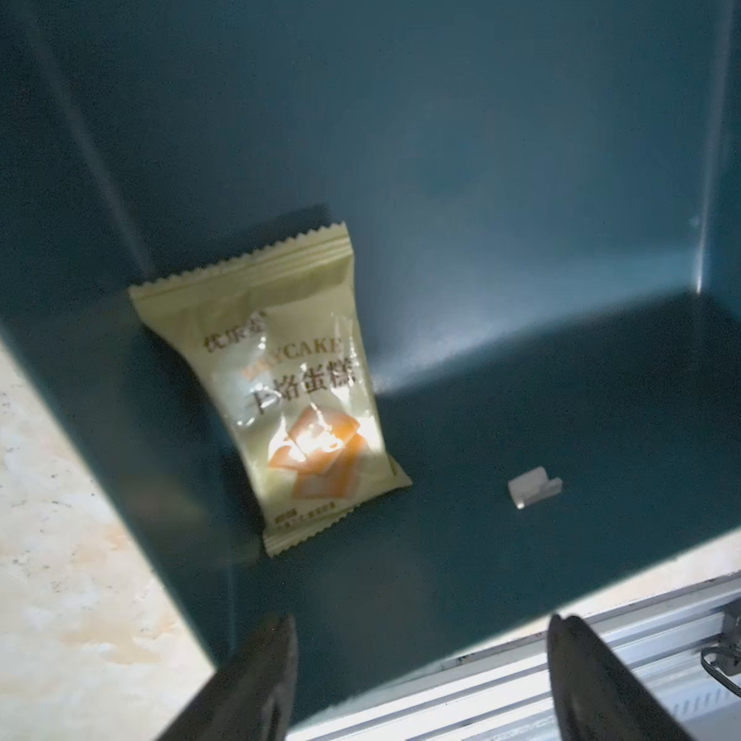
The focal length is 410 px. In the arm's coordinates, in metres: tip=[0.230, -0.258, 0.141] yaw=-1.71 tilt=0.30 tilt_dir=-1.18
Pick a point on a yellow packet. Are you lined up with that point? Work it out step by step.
Yellow packet: at (257, 317)
Where the gripper would land: (355, 462)
Error right in the image ≈ -0.030 m
Error up in the image ≈ 0.053 m
Image right, in the arm's axes = (cos(yaw), sin(yaw)) = (cos(-1.71), sin(-1.71)) = (-0.139, -0.990)
Image up, in the arm's axes = (-sin(yaw), cos(yaw)) = (0.990, -0.139)
Move = error right * image right + error up * image up = -0.030 * (-0.139, -0.990) + 0.053 * (0.990, -0.139) = (0.057, 0.022) m
Target = tip + move = (0.230, -0.258) + (0.057, 0.022) = (0.287, -0.236) m
Distance to move = sqrt(0.057^2 + 0.022^2) = 0.061 m
Lined up (within 0.02 m)? 0.061 >= 0.02, so no
